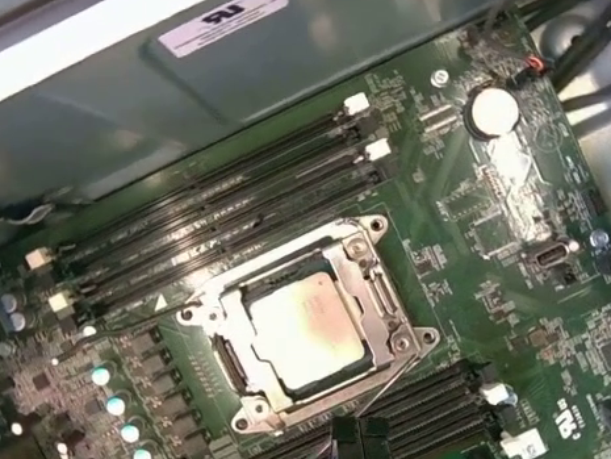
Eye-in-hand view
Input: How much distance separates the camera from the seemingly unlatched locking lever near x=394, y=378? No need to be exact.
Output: 9 inches
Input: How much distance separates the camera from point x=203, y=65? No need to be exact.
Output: 6 inches
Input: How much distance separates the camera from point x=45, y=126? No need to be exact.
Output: 5 inches
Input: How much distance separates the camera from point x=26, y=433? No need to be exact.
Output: 9 inches
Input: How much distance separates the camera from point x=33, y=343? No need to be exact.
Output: 9 inches
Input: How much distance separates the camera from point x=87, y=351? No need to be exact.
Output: 9 inches
